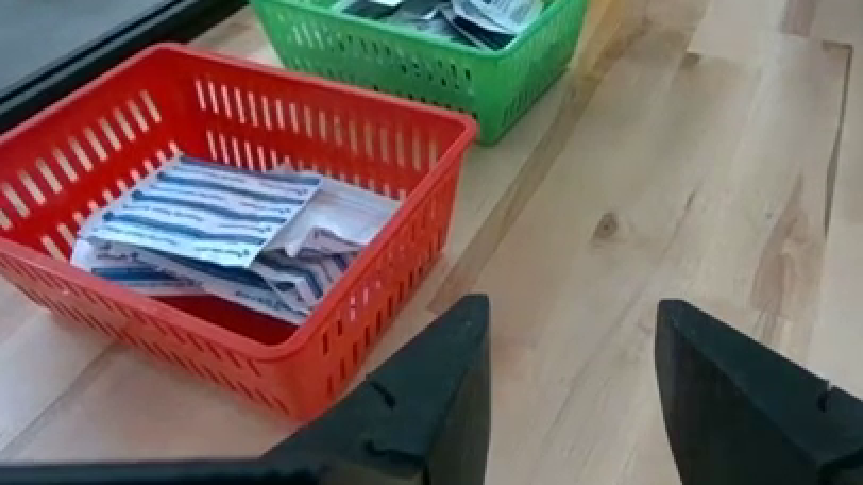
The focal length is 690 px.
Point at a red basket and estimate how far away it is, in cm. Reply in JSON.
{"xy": [228, 111], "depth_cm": 28.7}
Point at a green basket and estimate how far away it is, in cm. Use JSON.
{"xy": [362, 52], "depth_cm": 32.8}
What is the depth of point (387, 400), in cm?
7.1
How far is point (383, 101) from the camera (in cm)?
25.5
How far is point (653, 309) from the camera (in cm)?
25.3
